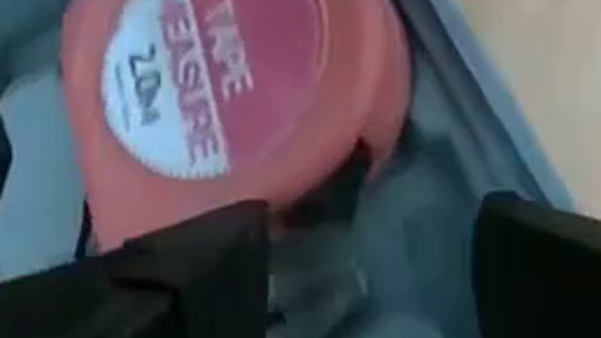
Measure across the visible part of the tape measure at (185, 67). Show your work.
True size ~ 6.0 cm
Opposite edges: (67, 92), (400, 22)
Size in pixels = sqrt((400 - 67)**2 + (92 - 22)**2) = 340 px
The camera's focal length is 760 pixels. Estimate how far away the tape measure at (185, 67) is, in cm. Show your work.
Depth = focal length * true size / size in pixels = 760 * 6.0 / 340 = 13.4 cm
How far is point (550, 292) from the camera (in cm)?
8.2
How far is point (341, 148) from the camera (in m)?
0.118
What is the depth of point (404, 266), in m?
0.127
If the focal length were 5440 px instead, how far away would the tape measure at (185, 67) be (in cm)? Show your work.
Depth = focal length * true size / size in pixels = 5440 * 6.0 / 340 = 96.0 cm
